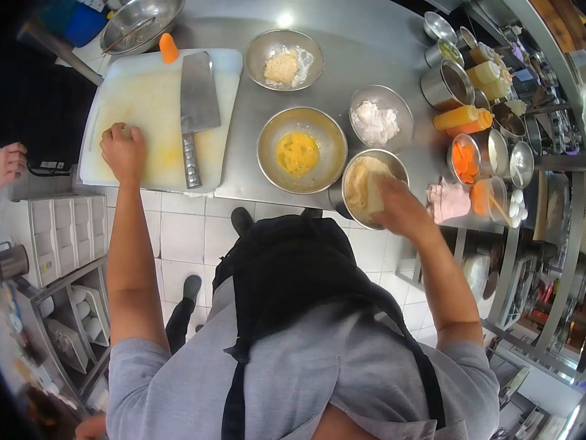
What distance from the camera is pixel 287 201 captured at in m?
0.489

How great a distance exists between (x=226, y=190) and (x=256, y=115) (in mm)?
184

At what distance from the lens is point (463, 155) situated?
0.514 m

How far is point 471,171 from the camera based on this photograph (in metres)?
0.526

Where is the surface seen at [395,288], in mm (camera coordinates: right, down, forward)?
(792, 543, 1567)

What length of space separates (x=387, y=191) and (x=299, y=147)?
0.205 meters

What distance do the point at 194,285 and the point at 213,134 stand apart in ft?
3.830

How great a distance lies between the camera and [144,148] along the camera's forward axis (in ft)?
1.198

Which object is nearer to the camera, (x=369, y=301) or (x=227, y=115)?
(x=369, y=301)

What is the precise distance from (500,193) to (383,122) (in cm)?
55.8

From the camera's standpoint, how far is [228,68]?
1.307ft

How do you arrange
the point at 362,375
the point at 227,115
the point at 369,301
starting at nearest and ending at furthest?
1. the point at 362,375
2. the point at 369,301
3. the point at 227,115

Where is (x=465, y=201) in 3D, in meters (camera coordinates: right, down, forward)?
(0.535, -0.055, 0.547)

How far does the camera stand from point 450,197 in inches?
21.01

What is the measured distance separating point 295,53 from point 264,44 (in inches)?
3.41

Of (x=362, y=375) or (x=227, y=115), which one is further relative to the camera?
(x=227, y=115)

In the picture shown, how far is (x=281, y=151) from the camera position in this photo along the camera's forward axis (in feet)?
1.509

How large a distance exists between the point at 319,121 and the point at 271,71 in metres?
0.170

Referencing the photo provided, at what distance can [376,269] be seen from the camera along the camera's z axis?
1528 millimetres

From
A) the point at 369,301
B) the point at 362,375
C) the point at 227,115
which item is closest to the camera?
the point at 362,375

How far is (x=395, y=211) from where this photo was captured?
1.169 ft

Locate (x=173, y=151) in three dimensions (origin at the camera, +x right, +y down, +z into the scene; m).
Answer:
(-0.240, -0.133, 0.387)

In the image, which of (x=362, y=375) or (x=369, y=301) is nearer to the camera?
(x=362, y=375)
